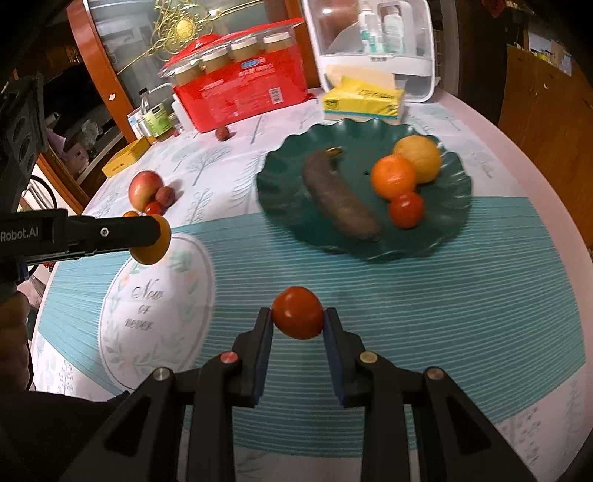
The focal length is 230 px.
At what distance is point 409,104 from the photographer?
1.189 ft

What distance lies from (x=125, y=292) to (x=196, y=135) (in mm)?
436

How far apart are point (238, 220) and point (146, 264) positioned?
13.5 centimetres

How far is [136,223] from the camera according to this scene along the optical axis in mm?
107

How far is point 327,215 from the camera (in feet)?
0.65

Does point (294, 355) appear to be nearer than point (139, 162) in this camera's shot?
Yes

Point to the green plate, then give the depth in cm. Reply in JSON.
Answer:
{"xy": [285, 185], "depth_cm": 24.7}

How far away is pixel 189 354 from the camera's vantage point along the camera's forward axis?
0.17m

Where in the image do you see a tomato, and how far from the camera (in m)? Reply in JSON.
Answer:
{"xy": [298, 312], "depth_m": 0.113}

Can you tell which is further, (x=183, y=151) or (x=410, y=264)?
(x=183, y=151)

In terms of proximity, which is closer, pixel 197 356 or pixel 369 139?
pixel 197 356

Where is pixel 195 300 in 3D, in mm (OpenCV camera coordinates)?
(-99, 44, 202)

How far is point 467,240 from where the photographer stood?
173mm

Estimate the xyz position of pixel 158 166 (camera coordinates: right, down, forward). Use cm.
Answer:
(-32.8, -20.9, 43.1)

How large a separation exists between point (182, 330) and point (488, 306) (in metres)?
0.27

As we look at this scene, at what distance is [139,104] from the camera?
524 mm

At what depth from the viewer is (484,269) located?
0.503 ft

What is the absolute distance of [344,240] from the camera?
0.18 metres

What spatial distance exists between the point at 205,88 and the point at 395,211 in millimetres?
465
